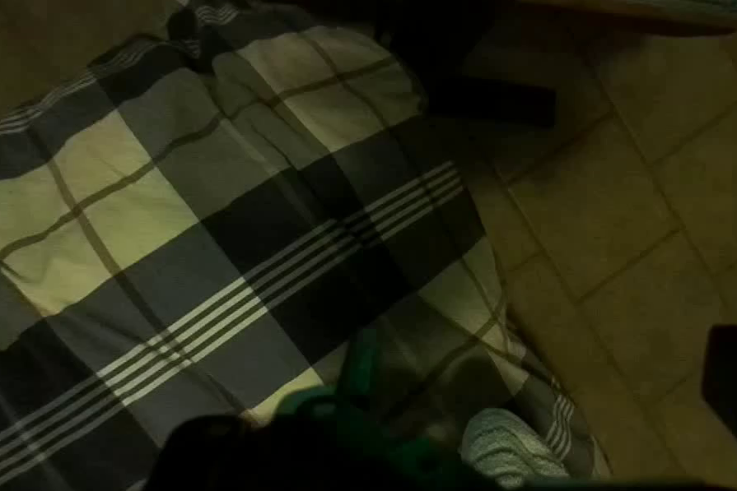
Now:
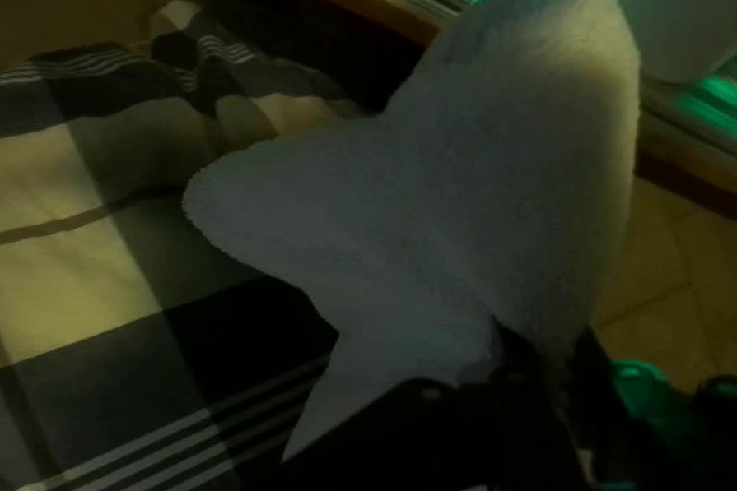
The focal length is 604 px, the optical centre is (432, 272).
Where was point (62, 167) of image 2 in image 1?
[122, 140]
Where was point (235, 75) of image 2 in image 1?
[222, 34]
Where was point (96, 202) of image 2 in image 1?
[147, 159]
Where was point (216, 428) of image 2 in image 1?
[253, 288]
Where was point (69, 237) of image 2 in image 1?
[136, 186]
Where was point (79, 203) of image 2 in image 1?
[137, 162]
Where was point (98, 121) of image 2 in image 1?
[135, 102]
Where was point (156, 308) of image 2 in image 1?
[195, 220]
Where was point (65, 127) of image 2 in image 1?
[116, 111]
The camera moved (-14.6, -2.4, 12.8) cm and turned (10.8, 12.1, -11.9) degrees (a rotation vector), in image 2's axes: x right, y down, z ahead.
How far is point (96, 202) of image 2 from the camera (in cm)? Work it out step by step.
Match in image 1: (147, 159)
Lens distortion: small
Corrected for the turn = (147, 159) rotated by (-10.8, -12.1, 11.9) degrees = (5, 191)
Disparity in x = 5 - 96 = -91 px
Pixels from centre = 5 - 432 = -427 px
Depth = (focal length × move right - pixels from centre × move ahead) / disparity = (604 × (-14.6) - (-427) × 12.8) / (-91) = (-8818.4 - (-5465.6)) / (-91) = -3352.8 / (-91) = 36.8 cm
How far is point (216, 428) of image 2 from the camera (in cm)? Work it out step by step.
Match in image 1: (253, 288)
Lens distortion: small
Corrected for the turn = (253, 288) rotated by (-10.8, -12.1, 11.9) degrees = (86, 354)
Disparity in x = 86 - 216 = -130 px
Pixels from centre = 86 - 432 = -346 px
Depth = (focal length × move right - pixels from centre × move ahead) / disparity = (604 × (-14.6) - (-346) × 12.8) / (-130) = (-8818.4 - (-4428.8)) / (-130) = -4389.6 / (-130) = 33.8 cm
